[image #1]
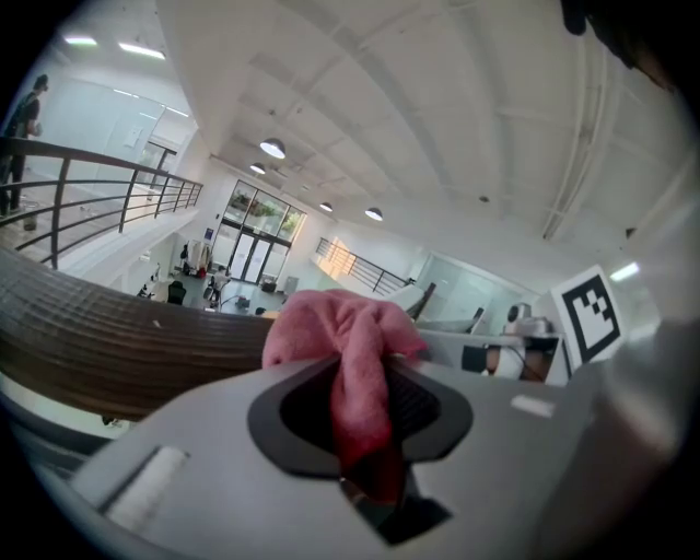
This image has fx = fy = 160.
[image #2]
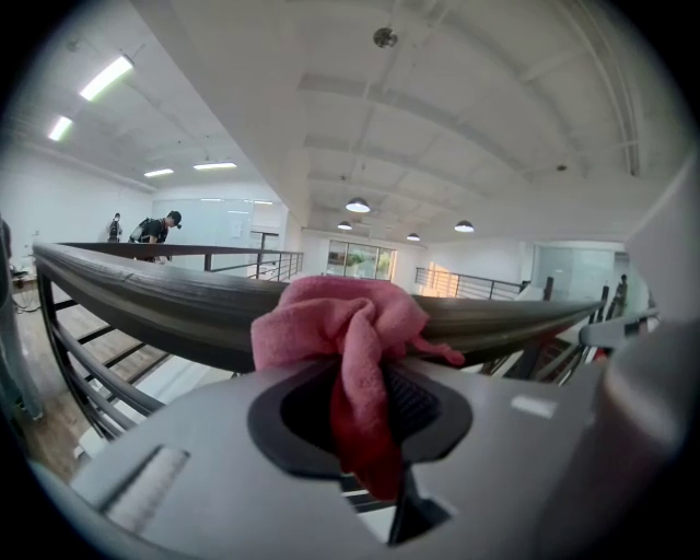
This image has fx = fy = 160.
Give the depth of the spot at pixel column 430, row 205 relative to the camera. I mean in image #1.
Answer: Approximately 4.55 metres.
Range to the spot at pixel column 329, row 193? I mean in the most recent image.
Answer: It's roughly 5.76 metres from the lens.
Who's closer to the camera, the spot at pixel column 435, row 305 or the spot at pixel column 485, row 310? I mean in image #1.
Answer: The spot at pixel column 485, row 310, I think.
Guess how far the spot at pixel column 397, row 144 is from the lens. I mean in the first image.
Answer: Looks like 3.09 metres.
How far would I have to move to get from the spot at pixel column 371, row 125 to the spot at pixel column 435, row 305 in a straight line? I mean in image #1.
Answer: ~5.74 metres
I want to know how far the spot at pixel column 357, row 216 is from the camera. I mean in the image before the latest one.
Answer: It's about 6.57 metres away.
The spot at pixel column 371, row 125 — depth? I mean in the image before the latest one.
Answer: Depth: 2.79 metres.
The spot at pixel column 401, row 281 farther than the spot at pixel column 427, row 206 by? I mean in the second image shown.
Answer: Just about 2.46 metres.
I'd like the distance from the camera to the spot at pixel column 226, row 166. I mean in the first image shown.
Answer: Estimated at 4.49 metres.
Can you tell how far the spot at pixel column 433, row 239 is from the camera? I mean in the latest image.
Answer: Around 6.73 metres.
